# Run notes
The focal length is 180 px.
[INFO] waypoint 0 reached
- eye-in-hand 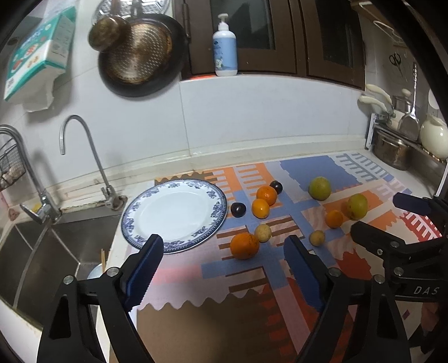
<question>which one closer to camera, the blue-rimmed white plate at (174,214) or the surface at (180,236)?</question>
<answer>From the camera's viewpoint, the closer of the blue-rimmed white plate at (174,214) and the surface at (180,236) is the surface at (180,236).</answer>
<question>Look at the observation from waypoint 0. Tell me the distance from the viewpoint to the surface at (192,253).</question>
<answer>Relative to the camera, the surface at (192,253) sits at a depth of 0.253 m.</answer>
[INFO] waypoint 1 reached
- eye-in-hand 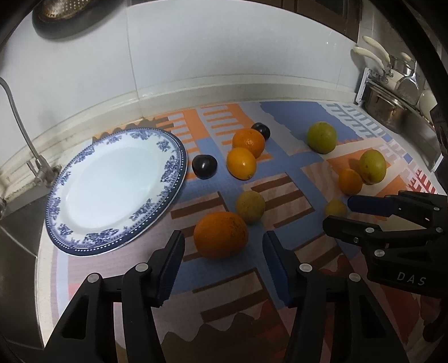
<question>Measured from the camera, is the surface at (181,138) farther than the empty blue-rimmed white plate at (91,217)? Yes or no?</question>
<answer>Yes</answer>
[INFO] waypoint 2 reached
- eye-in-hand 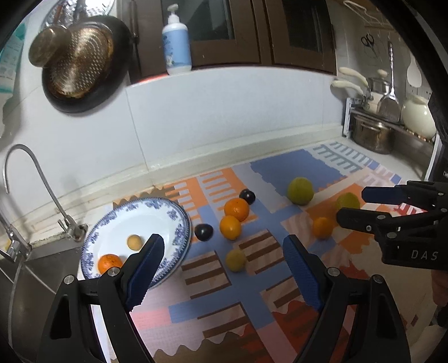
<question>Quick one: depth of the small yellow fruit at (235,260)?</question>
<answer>From the viewpoint of this photo, the small yellow fruit at (235,260) is 0.198 m away.</answer>
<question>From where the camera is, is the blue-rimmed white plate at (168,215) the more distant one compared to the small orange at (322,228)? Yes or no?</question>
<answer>Yes</answer>
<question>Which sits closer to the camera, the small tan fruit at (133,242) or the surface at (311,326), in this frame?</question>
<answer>Measured from the camera, the closer of the small tan fruit at (133,242) and the surface at (311,326) is the surface at (311,326).</answer>
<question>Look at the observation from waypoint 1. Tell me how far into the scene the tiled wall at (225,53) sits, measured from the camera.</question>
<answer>The tiled wall at (225,53) lies at roughly 0.289 m from the camera.</answer>
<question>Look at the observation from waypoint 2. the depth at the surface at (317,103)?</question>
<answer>In camera coordinates, the surface at (317,103) has a depth of 0.487 m.</answer>
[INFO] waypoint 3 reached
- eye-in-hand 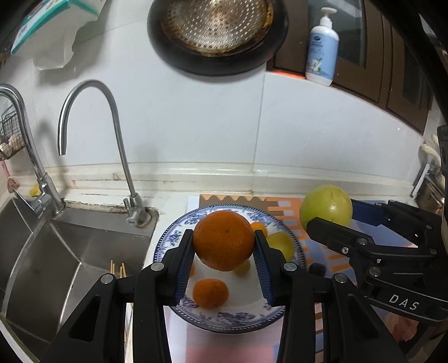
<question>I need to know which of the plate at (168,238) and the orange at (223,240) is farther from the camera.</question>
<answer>As for the plate at (168,238) and the orange at (223,240), the farther away is the plate.</answer>
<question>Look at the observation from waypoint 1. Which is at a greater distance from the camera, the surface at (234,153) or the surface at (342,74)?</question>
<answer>Between the surface at (342,74) and the surface at (234,153), the one that lies farther from the camera is the surface at (342,74).</answer>
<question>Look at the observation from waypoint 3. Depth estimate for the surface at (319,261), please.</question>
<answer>The depth at the surface at (319,261) is 0.229 m.</answer>
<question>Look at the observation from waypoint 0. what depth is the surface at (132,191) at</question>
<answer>The surface at (132,191) lies at roughly 0.425 m from the camera.</answer>
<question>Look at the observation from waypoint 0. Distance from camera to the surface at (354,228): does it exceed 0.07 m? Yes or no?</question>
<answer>Yes</answer>
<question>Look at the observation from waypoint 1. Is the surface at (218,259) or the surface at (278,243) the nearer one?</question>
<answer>Between the surface at (218,259) and the surface at (278,243), the one closer to the camera is the surface at (278,243).</answer>
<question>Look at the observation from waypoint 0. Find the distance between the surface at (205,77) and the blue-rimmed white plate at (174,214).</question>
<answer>The distance separating the surface at (205,77) and the blue-rimmed white plate at (174,214) is roughly 0.334 m.</answer>
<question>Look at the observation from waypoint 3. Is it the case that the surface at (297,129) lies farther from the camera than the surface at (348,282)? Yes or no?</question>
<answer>Yes</answer>
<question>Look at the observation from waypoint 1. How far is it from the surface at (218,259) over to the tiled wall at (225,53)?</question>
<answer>The distance from the surface at (218,259) to the tiled wall at (225,53) is 0.362 m.</answer>
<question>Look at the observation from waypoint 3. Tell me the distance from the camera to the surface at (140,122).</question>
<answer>The depth of the surface at (140,122) is 0.294 m.</answer>
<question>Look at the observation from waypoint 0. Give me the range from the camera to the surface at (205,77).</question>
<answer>In camera coordinates, the surface at (205,77) has a depth of 0.383 m.</answer>
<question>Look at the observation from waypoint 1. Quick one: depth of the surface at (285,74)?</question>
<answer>The z-distance from the camera to the surface at (285,74) is 0.365 m.</answer>
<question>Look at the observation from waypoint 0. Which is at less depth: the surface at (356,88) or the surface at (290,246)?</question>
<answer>Between the surface at (356,88) and the surface at (290,246), the one closer to the camera is the surface at (290,246).</answer>
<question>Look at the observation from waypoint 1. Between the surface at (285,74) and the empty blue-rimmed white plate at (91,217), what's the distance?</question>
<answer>A straight line from the surface at (285,74) to the empty blue-rimmed white plate at (91,217) would be 0.484 m long.</answer>
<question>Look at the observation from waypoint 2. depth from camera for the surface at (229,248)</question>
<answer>The photo places the surface at (229,248) at a depth of 0.238 m.</answer>
